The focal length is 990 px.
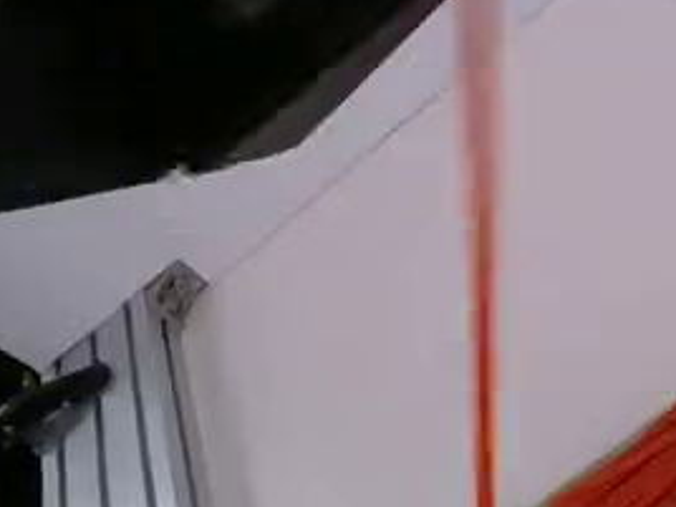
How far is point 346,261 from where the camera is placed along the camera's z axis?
0.757m

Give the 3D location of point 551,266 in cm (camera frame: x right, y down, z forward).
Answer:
(13.5, 0.8, 61.4)

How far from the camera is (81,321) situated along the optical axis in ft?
2.824

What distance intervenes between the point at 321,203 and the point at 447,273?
7.27 inches

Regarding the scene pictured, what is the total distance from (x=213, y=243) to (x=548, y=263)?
1.077 ft

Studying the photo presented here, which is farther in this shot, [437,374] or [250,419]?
[250,419]

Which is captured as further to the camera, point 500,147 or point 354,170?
point 354,170

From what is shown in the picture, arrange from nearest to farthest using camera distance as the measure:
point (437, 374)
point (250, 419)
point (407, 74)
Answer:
point (437, 374) < point (250, 419) < point (407, 74)

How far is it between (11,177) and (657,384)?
0.467 meters

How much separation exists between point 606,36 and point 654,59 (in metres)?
0.058

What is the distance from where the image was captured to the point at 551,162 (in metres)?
0.674

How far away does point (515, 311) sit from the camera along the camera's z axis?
60.9cm

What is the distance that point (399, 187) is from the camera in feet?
2.527

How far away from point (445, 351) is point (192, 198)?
284mm

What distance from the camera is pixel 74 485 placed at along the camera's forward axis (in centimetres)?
74.3

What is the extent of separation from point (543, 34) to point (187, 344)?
378 mm

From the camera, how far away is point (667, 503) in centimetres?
45.9

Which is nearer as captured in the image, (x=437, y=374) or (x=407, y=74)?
(x=437, y=374)

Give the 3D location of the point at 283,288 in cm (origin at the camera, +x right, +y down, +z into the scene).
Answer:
(-4.0, 2.8, 78.8)

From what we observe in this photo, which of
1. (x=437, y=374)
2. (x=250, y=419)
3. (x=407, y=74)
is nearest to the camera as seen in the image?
(x=437, y=374)

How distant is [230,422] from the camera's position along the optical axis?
729mm

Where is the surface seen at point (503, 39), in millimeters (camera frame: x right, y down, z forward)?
(135, -173, 803)

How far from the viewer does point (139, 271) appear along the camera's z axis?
84.7 cm
